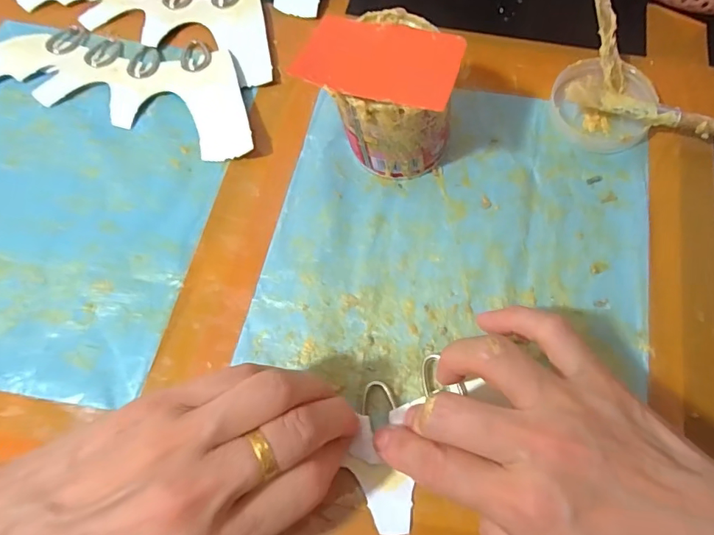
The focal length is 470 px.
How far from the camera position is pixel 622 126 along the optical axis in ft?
0.906

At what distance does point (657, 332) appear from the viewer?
0.236 meters

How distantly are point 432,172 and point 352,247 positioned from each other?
0.230ft

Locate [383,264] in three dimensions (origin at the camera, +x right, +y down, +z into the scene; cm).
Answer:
(1.8, -0.3, 28.1)

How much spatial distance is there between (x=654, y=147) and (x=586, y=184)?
52 millimetres

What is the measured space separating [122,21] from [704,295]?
1.450 ft

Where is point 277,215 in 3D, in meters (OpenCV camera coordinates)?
(-0.046, -0.034, 0.305)

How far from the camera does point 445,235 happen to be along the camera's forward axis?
27.9 cm

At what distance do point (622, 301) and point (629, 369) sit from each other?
37 mm

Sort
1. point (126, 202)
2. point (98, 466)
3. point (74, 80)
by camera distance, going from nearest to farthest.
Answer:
point (98, 466)
point (126, 202)
point (74, 80)

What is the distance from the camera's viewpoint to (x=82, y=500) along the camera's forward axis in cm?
18.9

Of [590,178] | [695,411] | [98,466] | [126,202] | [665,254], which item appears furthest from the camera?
[126,202]

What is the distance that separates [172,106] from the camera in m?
0.346

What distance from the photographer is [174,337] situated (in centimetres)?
28.6

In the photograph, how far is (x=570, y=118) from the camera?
0.938 ft

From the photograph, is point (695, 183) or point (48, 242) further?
point (48, 242)

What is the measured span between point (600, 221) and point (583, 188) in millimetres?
24

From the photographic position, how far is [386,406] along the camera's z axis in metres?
0.254

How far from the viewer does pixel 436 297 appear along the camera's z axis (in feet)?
0.874

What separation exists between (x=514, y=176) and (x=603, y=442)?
16.6 centimetres

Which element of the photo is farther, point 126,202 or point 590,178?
point 126,202

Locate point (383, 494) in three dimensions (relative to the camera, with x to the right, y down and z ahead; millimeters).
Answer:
(16, 110, 237)
